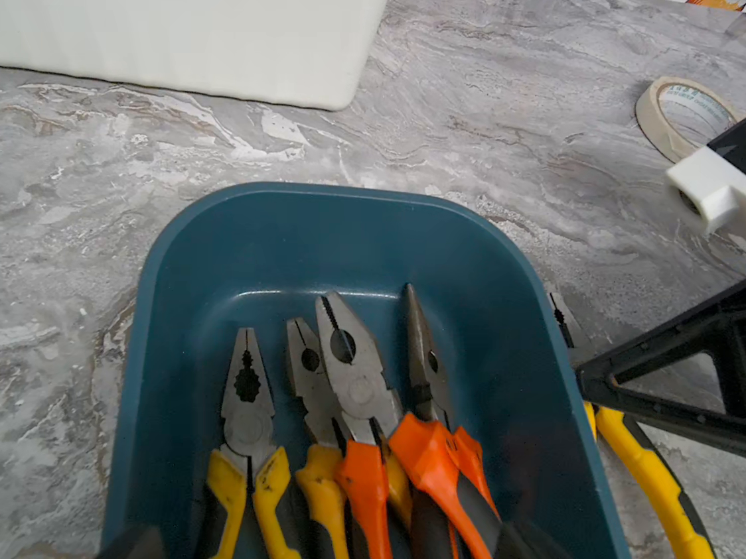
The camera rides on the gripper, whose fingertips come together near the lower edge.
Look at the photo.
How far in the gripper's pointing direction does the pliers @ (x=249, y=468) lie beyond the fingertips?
7.1 cm.

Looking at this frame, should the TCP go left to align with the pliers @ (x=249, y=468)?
Yes.

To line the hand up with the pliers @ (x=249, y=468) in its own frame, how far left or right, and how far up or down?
3.3 cm left, 5.2 cm down.

